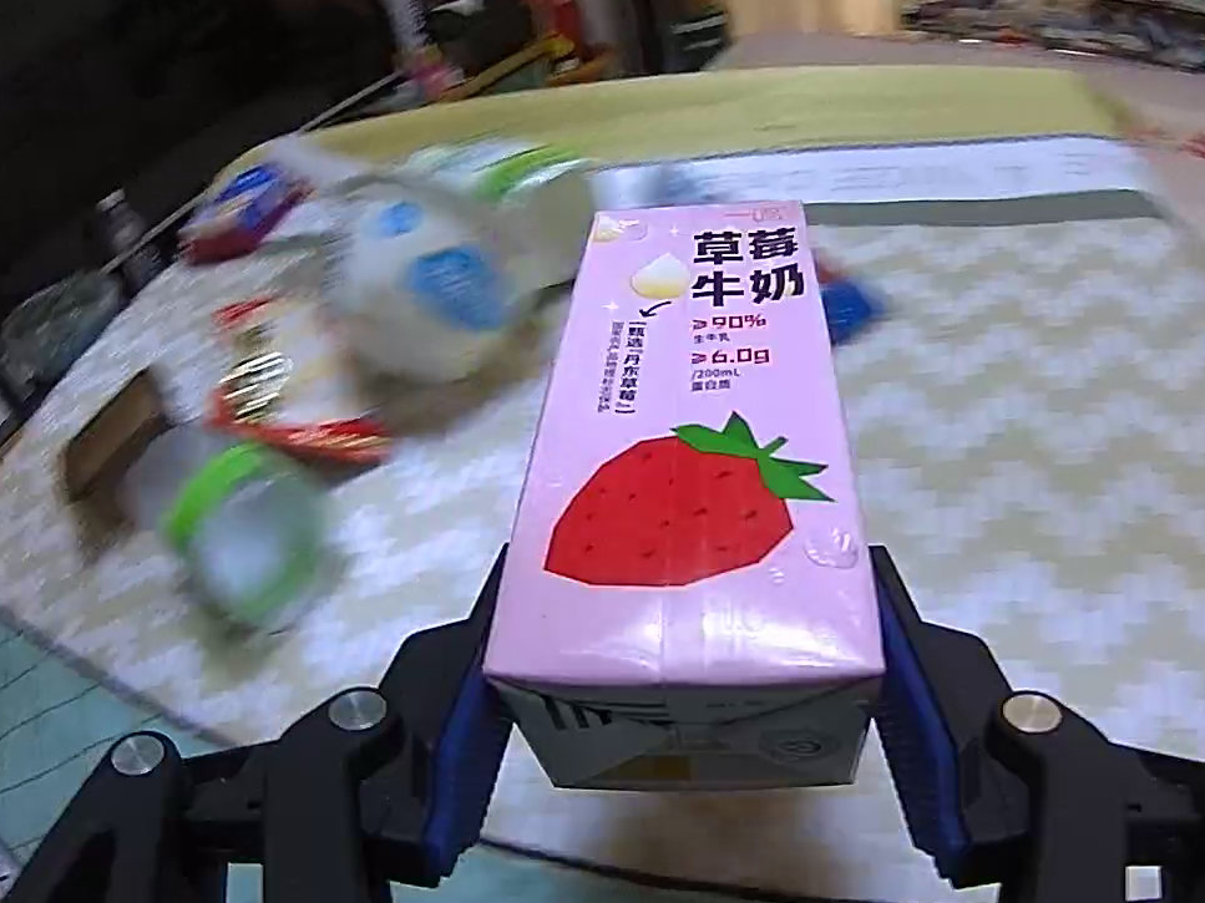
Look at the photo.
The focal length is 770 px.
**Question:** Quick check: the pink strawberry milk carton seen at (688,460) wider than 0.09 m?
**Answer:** no

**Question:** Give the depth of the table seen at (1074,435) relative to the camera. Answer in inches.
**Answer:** 9.1 in

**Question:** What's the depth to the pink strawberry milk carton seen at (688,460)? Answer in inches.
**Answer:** 4.4 in

